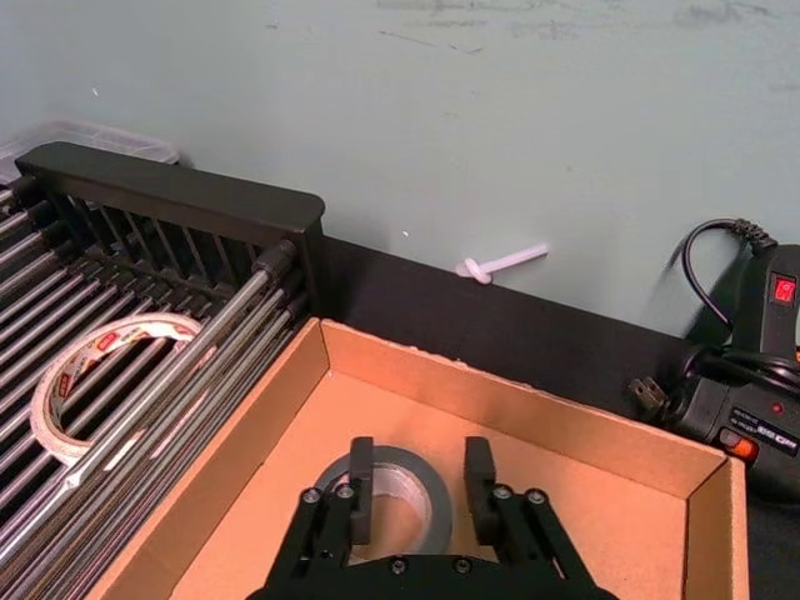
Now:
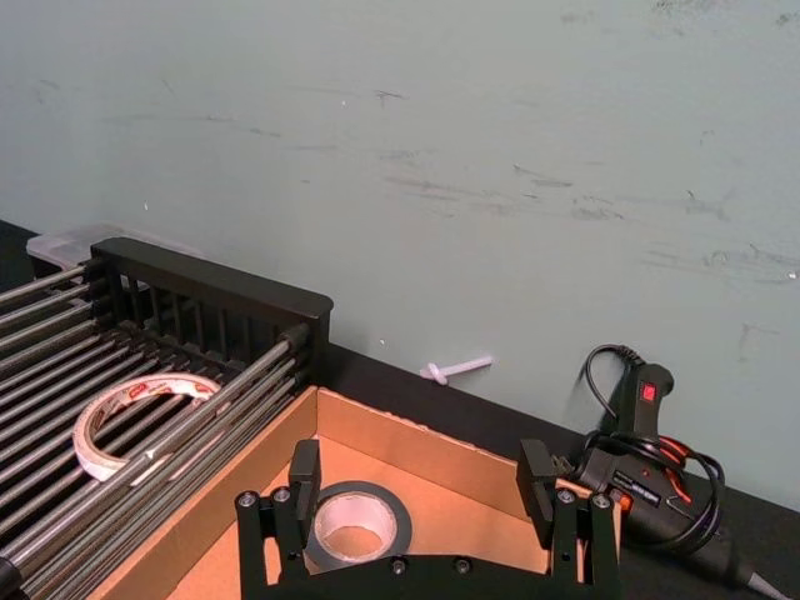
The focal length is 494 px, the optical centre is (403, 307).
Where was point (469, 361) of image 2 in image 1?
[518, 252]
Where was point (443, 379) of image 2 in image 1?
[485, 277]
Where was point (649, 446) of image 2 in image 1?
[782, 372]
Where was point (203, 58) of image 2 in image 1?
out of view
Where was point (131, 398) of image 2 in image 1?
[102, 350]
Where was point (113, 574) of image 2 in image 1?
out of view
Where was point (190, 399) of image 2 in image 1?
[173, 342]
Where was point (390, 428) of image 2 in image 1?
[418, 365]
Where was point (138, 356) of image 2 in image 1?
[109, 293]
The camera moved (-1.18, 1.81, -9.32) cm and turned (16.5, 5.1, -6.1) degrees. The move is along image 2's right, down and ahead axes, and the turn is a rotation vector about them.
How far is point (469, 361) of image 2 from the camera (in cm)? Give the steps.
Same point in image 1: (518, 252)
Lens distortion: small
Corrected for the turn = (518, 252) rotated by (-16.5, -5.1, 6.1) degrees = (471, 405)
Parallax in y = 405 − 361 = 44 px
Pixels from centre = 405 − 307 = 98 px
Depth = (focal length × move down − pixels from centre × move ahead) ÷ parallax = (494 × 1.81 − 98 × (-9.32)) ÷ 44 = (894.14 − (-913.36)) ÷ 44 = 1807.5 ÷ 44 = 41.1 cm
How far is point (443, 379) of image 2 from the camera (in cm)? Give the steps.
Same point in image 1: (485, 277)
Lens distortion: small
Corrected for the turn = (485, 277) rotated by (-16.5, -5.1, 6.1) degrees = (437, 427)
Parallax in y = 427 − 379 = 48 px
Pixels from centre = 427 − 307 = 120 px
Depth = (focal length × move down − pixels from centre × move ahead) ÷ parallax = (494 × 1.81 − 120 × (-9.32)) ÷ 48 = (894.14 − (-1118.4)) ÷ 48 = 2012.54 ÷ 48 = 41.9 cm
